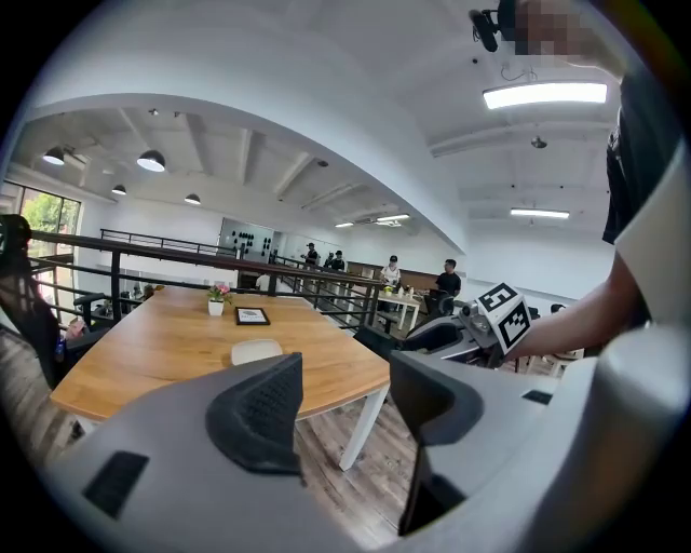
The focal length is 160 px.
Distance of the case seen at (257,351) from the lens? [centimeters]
43.1 centimeters.
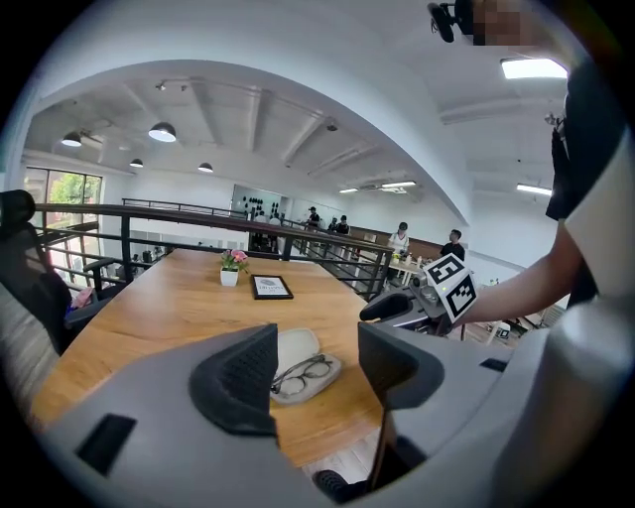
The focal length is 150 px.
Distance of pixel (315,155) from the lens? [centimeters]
458.1 centimeters.
